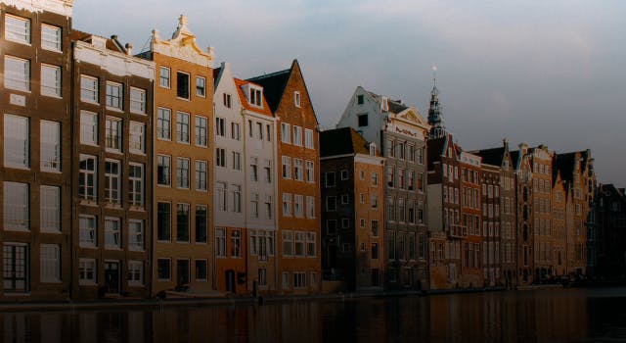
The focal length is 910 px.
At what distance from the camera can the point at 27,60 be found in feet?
193

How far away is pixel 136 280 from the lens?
64.4 meters

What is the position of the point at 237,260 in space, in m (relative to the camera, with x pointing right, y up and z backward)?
(-6.20, -7.24, -74.12)

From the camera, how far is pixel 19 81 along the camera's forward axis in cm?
5822

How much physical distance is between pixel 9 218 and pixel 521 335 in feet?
122

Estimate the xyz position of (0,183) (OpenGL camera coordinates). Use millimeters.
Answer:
(-19419, -760, -56281)

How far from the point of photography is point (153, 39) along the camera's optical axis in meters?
67.6

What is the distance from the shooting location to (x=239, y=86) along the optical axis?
7781 centimetres

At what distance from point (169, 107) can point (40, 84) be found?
12.3 metres

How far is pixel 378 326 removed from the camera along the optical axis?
35.2 meters

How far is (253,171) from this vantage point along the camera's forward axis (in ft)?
255

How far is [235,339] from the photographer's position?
28297 millimetres

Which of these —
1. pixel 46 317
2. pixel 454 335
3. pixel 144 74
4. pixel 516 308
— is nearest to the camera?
pixel 454 335

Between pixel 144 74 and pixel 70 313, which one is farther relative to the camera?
pixel 144 74

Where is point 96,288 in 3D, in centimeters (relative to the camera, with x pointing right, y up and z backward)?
(-1458, -787, -6097)

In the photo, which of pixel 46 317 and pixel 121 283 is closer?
pixel 46 317

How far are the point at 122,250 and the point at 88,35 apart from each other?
15414 millimetres

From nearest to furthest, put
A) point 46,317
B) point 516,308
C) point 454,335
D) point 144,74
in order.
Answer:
1. point 454,335
2. point 46,317
3. point 516,308
4. point 144,74

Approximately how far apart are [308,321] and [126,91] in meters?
31.5

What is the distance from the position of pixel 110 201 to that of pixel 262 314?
20.8 m

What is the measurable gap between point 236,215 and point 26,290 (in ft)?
72.6

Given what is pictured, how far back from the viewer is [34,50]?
5884 cm
